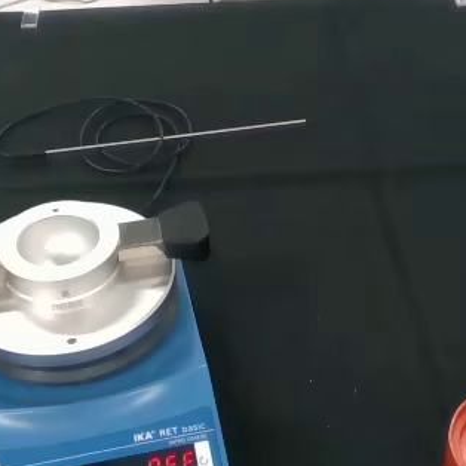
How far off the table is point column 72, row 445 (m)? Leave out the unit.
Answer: 0.054
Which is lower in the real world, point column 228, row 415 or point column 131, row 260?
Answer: point column 228, row 415
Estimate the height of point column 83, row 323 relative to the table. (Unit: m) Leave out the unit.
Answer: 0.092
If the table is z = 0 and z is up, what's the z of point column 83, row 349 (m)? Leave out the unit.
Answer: 0.090
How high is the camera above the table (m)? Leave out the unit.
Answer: 0.497
